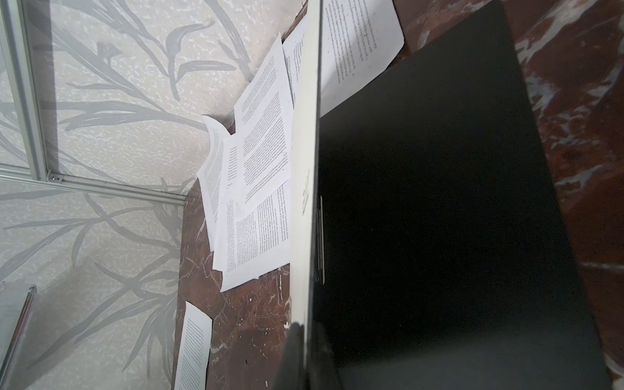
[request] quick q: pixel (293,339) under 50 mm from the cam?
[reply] no
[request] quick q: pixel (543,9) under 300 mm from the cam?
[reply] yes
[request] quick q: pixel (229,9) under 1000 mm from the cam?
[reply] yes
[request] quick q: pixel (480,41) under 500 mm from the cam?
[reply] yes
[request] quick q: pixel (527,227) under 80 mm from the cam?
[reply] no
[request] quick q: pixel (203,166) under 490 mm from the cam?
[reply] no
